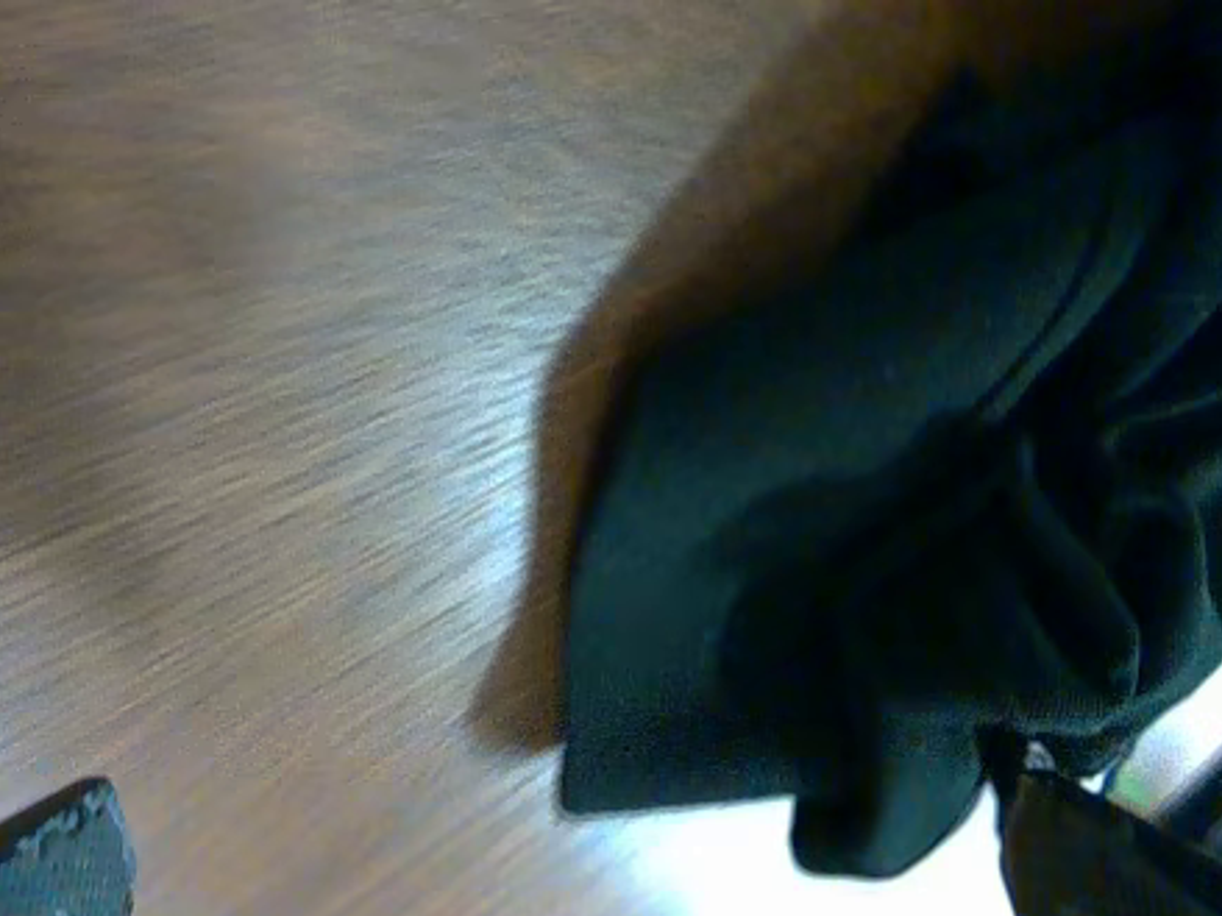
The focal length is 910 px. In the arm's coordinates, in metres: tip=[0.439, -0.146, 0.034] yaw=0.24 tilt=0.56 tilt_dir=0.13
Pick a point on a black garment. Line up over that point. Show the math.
Black garment: at (1045, 435)
Where the gripper would land: (400, 610)
Gap right in the image ≈ 0.101 m
Gap up in the image ≈ 0.014 m
Image right, in the arm's axes = (cos(yaw), sin(yaw)) = (cos(0.24), sin(0.24)) = (0.971, 0.238)
Image up, in the arm's axes = (-sin(yaw), cos(yaw)) = (-0.238, 0.971)
Move = gap right × image right + gap up × image up = 0.101 × (0.971, 0.238) + 0.014 × (-0.238, 0.971) = (0.095, 0.038) m
Goal = tip + move = (0.439, -0.146) + (0.095, 0.038) = (0.534, -0.108) m
Distance to move = √(0.095² + 0.038²) = 0.102 m
Already lined up (within 0.02 m)? 0.102 ≥ 0.02, so no
